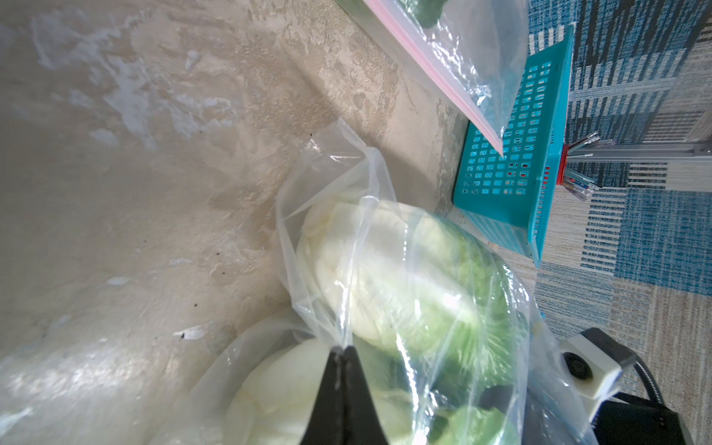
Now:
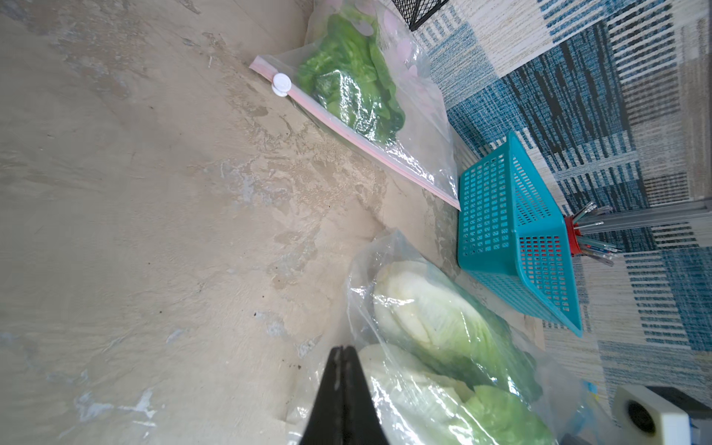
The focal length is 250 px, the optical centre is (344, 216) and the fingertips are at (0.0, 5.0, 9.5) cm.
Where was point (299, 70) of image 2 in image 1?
out of view
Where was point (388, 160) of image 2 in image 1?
[427, 58]
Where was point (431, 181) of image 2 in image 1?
[476, 102]
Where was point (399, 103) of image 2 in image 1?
out of view
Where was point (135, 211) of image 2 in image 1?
out of view
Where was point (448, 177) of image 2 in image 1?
[498, 97]
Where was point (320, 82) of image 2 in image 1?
out of view
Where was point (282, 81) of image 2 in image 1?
out of view
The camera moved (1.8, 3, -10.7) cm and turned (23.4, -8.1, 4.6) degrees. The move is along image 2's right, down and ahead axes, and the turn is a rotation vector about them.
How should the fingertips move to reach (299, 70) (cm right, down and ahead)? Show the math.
In image 1: out of view, so can't triangulate
Estimated depth ≈ 21.9 cm
Right of the camera ≈ -4.0 cm
Down from the camera ≈ -12.0 cm
From the fingertips = (right, down, depth) − fingertips = (-4.0, -12.0, 21.9) − (0.0, 5.0, 9.5) = (-4.0, -17.0, 12.4) cm
Between the fingers? no
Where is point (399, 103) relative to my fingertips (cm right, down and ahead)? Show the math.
In image 1: out of view, so can't triangulate
Estimated depth ≈ 26.0 cm
Right of the camera ≈ 5.8 cm
Down from the camera ≈ -11.0 cm
From the fingertips = (right, down, depth) − fingertips = (5.8, -11.0, 26.0) − (0.0, 5.0, 9.5) = (5.8, -16.0, 16.5) cm
Between the fingers? no
